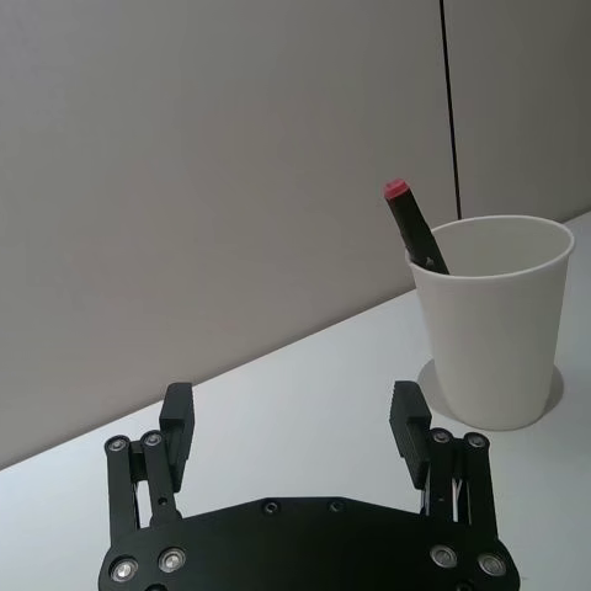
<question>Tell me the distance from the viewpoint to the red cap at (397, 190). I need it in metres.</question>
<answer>0.254 metres</answer>
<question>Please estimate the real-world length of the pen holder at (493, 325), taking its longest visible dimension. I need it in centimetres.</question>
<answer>13.2 centimetres</answer>
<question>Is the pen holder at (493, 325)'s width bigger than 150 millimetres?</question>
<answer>no</answer>
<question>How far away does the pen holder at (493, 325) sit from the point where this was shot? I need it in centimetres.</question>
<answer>25.2 centimetres</answer>
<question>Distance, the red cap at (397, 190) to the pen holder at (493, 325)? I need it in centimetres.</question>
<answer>8.7 centimetres</answer>
